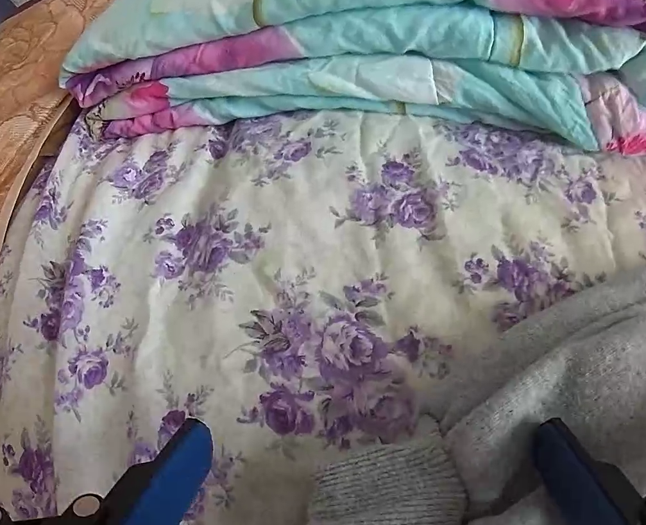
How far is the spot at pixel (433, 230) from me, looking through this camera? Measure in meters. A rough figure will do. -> 0.17
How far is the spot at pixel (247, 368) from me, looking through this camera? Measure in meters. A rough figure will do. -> 0.15
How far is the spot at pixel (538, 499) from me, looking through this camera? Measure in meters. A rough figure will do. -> 0.08
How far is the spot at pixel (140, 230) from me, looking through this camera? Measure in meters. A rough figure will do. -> 0.20
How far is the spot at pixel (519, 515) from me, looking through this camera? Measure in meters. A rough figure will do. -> 0.08
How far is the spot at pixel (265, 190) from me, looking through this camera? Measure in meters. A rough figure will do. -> 0.20
